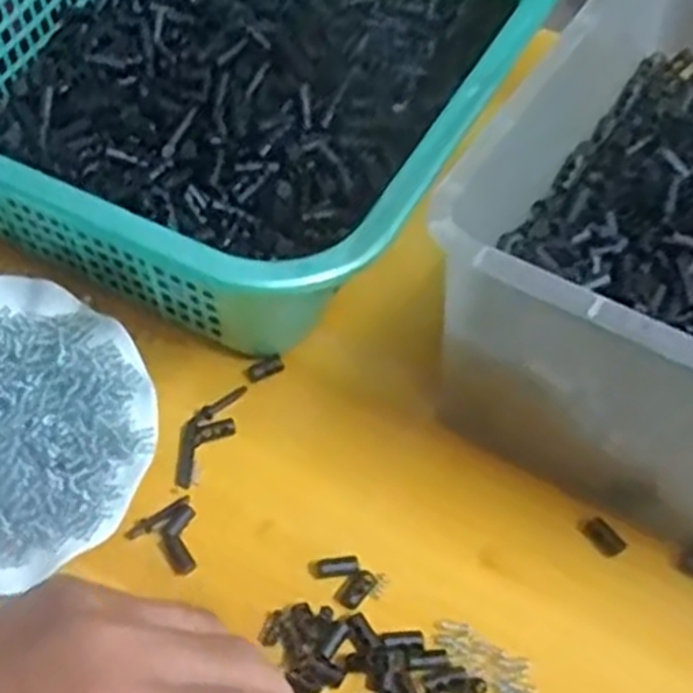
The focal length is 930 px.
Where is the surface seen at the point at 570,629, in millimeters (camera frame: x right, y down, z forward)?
(101, 129, 432)

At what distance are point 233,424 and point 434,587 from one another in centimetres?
12.9

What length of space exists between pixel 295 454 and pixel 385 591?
0.282ft

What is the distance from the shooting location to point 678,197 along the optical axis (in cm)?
52.4

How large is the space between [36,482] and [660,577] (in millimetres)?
295

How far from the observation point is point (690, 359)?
1.161 feet

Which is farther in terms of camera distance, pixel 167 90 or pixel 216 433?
pixel 167 90

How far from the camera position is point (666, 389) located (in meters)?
0.418

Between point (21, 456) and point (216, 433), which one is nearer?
point (21, 456)

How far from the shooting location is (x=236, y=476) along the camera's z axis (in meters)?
0.460

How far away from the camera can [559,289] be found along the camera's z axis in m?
0.361

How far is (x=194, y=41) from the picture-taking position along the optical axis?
574 millimetres

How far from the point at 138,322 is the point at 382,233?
155 millimetres

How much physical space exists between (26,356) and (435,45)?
0.323m

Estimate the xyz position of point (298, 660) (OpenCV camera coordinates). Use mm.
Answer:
(-20, 139, 400)

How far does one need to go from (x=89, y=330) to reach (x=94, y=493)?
0.098m

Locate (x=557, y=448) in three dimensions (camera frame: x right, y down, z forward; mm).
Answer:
(98, 50, 468)

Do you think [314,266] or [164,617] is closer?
[164,617]

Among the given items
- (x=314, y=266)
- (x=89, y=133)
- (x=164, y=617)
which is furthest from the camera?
(x=89, y=133)

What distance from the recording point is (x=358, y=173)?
1.709 feet

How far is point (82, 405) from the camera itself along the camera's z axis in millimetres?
447

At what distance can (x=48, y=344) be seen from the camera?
0.471m

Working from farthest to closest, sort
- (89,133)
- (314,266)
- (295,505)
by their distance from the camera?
(89,133) > (295,505) > (314,266)
